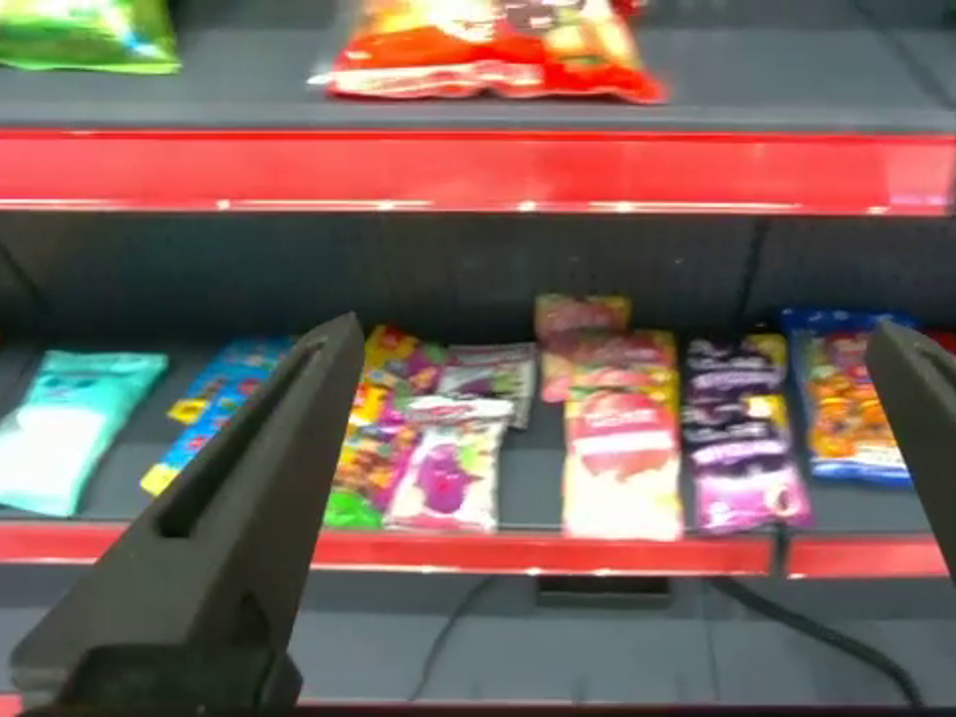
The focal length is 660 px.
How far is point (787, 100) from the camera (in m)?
0.348
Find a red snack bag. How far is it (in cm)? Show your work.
Position in the image: (437, 48)
Opposite edges: (348, 45), (637, 52)
Span in pixels = sqrt((637 - 348)^2 + (52 - 45)^2) = 289 px
Real span: about 15.6 cm
Depth = focal length * real span / span in pixels = 660 * 15.6 / 289 = 35.6 cm
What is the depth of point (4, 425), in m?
0.734
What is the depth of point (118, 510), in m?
0.672
